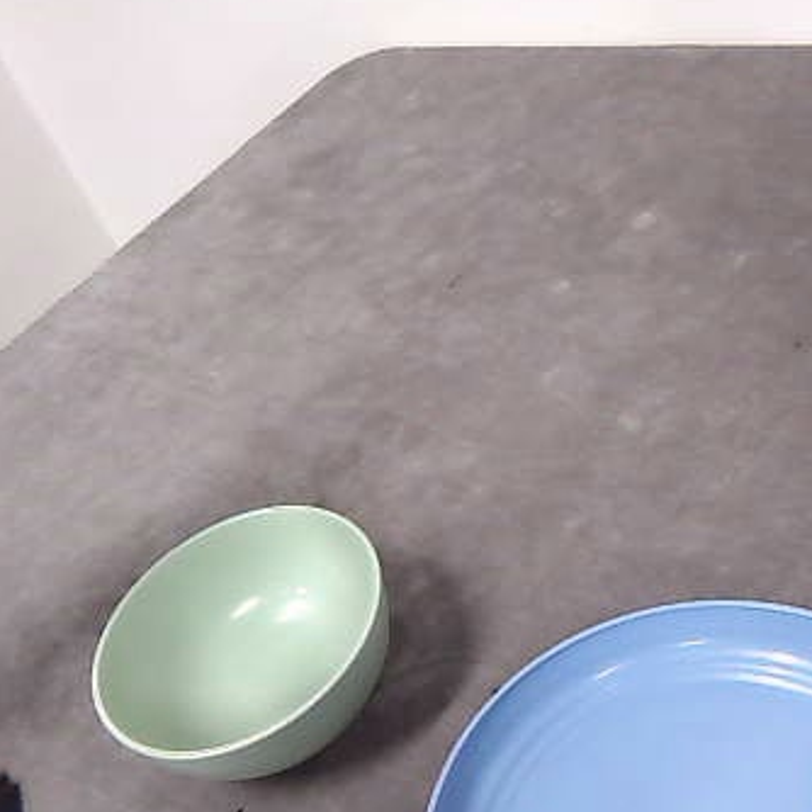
Input: Looking at the picture, what's the actual width of the green bowl (cm)? Answer in a sentence.
Output: The green bowl measures 13.3 cm across.
Input: What's the camera depth reading for the green bowl (cm)? Answer in a sentence.
Output: In camera coordinates, the green bowl has a depth of 52.6 cm.
